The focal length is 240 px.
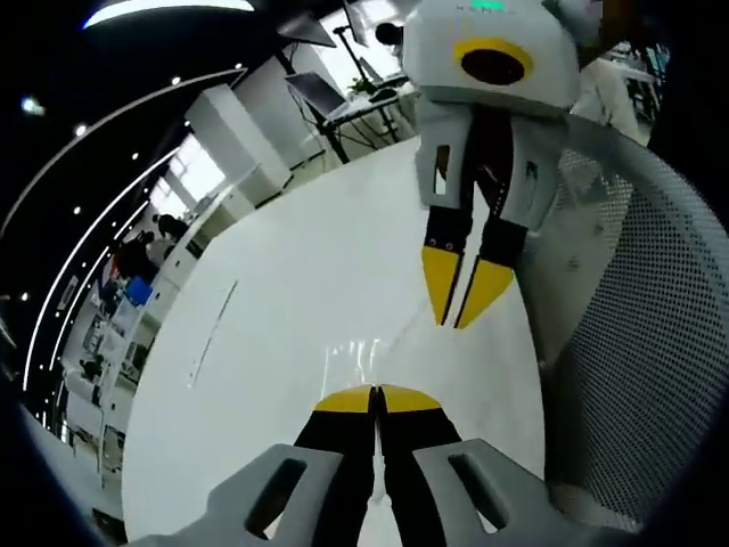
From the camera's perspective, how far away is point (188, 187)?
4.273m

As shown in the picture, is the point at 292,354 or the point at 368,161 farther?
the point at 368,161

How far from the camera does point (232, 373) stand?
1.102 feet

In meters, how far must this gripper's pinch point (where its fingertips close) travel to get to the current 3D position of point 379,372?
0.125

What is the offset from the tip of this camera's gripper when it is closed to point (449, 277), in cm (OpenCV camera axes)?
(4.7, -4.9, 0.7)

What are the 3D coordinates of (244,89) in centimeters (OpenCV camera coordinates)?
(-260.9, -379.3, 334.9)

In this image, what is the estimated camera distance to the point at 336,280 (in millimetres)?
367

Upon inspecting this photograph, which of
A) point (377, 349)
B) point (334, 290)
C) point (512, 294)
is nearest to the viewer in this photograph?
point (512, 294)

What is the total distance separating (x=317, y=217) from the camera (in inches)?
22.15

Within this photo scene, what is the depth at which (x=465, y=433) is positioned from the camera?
6.27 inches

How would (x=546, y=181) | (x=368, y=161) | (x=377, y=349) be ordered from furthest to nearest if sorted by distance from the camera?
1. (x=368, y=161)
2. (x=377, y=349)
3. (x=546, y=181)

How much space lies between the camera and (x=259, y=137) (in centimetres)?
374.8

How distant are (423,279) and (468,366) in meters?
0.125

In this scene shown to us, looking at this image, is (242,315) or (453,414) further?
(242,315)

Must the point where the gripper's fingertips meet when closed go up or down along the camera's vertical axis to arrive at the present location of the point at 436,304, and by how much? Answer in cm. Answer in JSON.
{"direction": "up", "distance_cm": 3.2}

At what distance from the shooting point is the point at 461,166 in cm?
11.2

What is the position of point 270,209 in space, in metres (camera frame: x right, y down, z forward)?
(-0.382, -0.247, 0.839)

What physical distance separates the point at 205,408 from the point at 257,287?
27.7cm

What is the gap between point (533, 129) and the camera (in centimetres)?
8.3

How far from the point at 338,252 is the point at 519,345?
31.8 cm

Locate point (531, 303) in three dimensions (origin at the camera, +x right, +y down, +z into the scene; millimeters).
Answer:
(171, 32, 216)

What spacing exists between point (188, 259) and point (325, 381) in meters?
2.547

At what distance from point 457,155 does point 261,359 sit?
1.182 feet

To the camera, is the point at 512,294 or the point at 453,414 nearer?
the point at 453,414

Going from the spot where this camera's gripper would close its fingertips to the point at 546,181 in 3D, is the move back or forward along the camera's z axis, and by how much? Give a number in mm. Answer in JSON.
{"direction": "back", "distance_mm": 33}

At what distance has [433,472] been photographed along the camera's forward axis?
0.044m

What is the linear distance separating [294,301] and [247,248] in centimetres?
39.8
